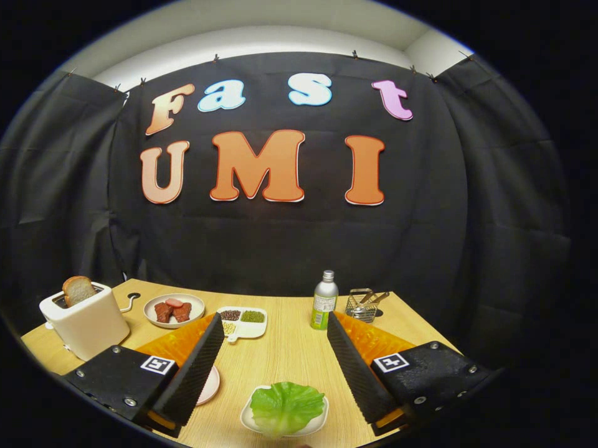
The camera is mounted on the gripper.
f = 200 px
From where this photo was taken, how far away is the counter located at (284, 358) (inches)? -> 14.3 inches
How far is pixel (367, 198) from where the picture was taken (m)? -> 0.759 metres
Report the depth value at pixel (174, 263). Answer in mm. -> 816 millimetres
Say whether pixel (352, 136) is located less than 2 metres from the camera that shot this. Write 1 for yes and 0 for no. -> 1
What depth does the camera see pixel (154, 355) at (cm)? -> 5.9 centimetres
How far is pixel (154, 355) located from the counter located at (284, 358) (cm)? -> 40.8 centimetres
